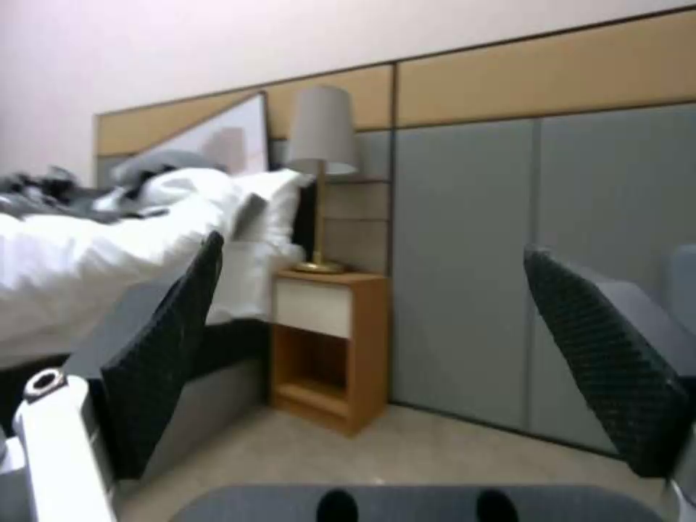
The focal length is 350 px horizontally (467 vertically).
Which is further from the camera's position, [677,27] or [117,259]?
[677,27]

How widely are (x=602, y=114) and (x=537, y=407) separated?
0.803 m

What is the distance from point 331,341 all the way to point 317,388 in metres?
0.195

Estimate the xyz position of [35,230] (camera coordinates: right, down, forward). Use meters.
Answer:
(-0.634, -0.046, 0.712)

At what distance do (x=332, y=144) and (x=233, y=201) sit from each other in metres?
0.401

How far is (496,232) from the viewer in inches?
52.67

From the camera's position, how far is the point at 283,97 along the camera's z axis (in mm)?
1707

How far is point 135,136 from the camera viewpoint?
7.145ft

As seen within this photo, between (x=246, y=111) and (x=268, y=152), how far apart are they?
19.4 centimetres

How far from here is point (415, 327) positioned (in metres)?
1.472

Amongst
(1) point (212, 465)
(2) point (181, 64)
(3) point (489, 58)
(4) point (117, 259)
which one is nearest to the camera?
(4) point (117, 259)

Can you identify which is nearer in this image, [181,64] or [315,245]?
[315,245]

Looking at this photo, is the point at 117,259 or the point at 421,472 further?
the point at 421,472

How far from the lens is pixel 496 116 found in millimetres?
1331

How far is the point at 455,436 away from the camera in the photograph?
128.9 centimetres

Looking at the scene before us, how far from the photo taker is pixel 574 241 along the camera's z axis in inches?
48.45

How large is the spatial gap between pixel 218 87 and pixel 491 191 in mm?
1469

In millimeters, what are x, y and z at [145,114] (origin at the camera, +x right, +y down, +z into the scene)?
(-1231, -667, 2134)

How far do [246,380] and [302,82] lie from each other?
3.399 ft

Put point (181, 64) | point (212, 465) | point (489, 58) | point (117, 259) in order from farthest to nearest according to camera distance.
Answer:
point (181, 64) → point (489, 58) → point (212, 465) → point (117, 259)

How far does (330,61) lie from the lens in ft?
5.398

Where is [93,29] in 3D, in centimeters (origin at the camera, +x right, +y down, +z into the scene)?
(-171.6, -117.1, 236.5)

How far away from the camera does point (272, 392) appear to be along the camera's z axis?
1.436 meters
